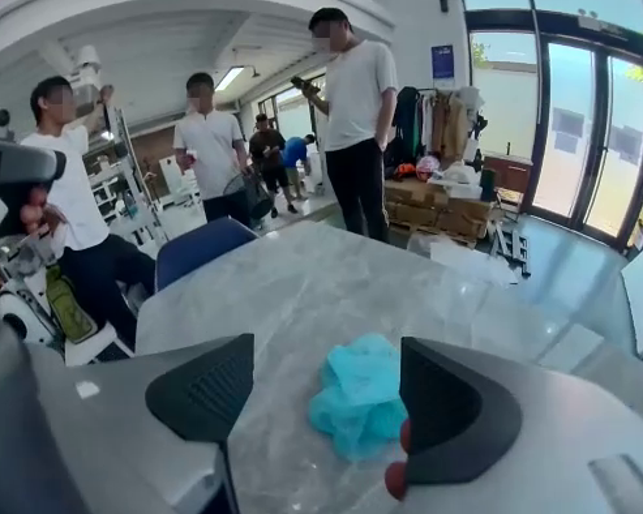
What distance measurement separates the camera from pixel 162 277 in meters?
0.509

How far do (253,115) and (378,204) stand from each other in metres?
5.789

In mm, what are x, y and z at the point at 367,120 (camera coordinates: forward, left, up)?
(921, -245, 742)

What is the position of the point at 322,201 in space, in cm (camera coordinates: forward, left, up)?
(338.5, -1.9, 97.5)

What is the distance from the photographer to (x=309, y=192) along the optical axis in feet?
13.138

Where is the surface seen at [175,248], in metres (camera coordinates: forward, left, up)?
(0.549, 0.462, 0.021)

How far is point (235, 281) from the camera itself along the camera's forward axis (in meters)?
0.486

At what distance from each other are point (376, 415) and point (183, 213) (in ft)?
17.665

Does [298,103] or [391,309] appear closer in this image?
[391,309]

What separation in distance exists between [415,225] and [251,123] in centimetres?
572.5

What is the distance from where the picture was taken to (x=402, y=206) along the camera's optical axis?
5.780ft

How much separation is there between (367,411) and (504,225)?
2.569 meters

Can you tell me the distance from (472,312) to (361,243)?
332mm

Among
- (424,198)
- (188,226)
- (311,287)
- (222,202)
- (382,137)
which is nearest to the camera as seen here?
(311,287)

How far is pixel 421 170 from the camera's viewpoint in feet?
5.738

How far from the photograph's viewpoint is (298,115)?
4104mm

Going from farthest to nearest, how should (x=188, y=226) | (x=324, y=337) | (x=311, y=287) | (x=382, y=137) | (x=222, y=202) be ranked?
(x=188, y=226) → (x=222, y=202) → (x=382, y=137) → (x=311, y=287) → (x=324, y=337)

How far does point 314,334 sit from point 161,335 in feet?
1.108

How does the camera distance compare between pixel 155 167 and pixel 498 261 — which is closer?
pixel 498 261

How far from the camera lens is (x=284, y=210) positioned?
3.476m

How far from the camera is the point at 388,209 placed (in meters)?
1.897

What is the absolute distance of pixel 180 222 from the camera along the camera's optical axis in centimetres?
365.4

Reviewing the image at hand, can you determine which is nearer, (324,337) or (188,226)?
(324,337)
